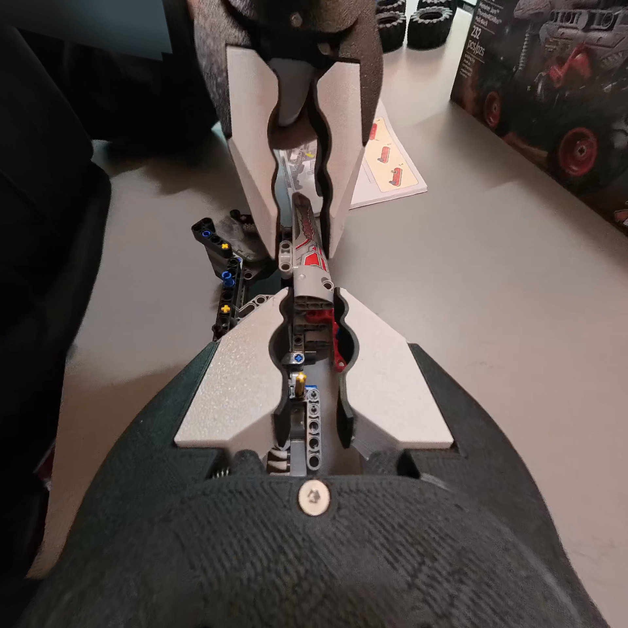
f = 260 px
closest to cam between the spot at pixel (x=268, y=55) and the spot at pixel (x=426, y=26)?
1. the spot at pixel (x=268, y=55)
2. the spot at pixel (x=426, y=26)
1

closest to cam between the spot at pixel (x=527, y=7) and the spot at pixel (x=593, y=320)?
1. the spot at pixel (x=527, y=7)
2. the spot at pixel (x=593, y=320)
2

closest to cam between the spot at pixel (x=588, y=241) and the spot at pixel (x=263, y=596)?
1. the spot at pixel (x=263, y=596)
2. the spot at pixel (x=588, y=241)
1

